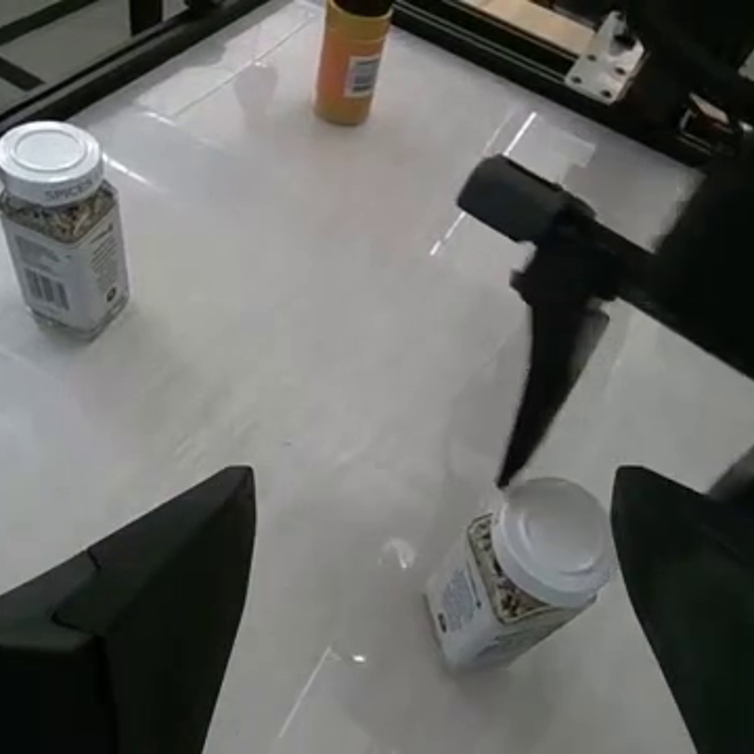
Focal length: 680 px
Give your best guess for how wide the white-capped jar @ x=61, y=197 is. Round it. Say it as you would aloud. five centimetres
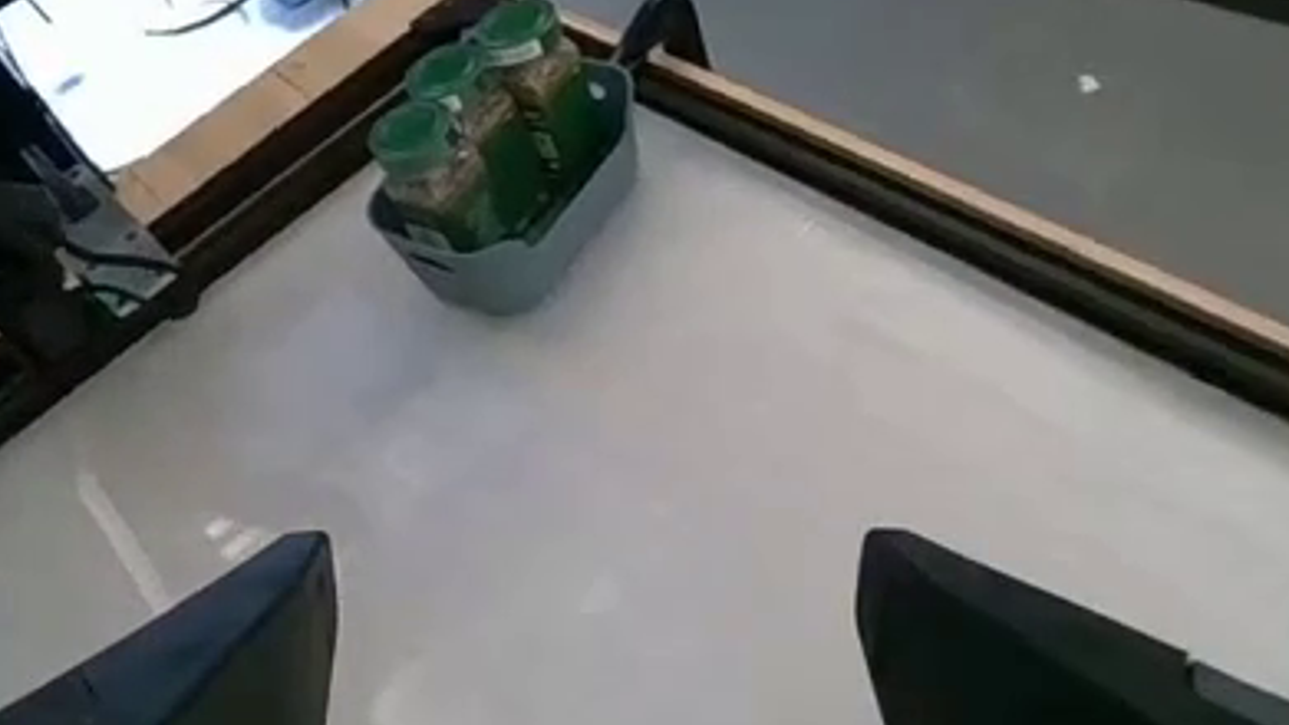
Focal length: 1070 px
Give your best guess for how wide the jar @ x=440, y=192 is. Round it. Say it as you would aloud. five centimetres
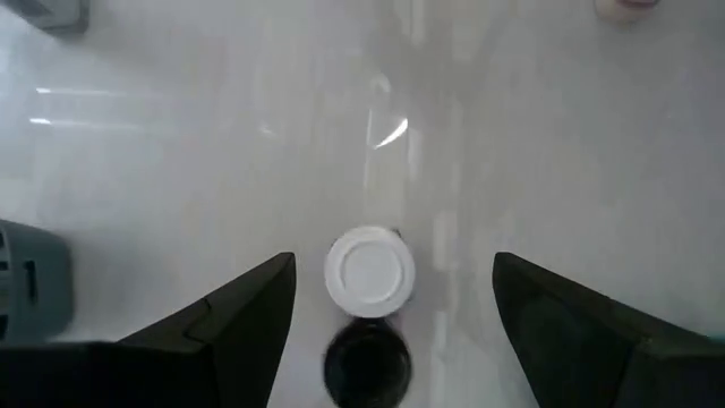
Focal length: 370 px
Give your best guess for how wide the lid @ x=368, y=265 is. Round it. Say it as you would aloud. four centimetres
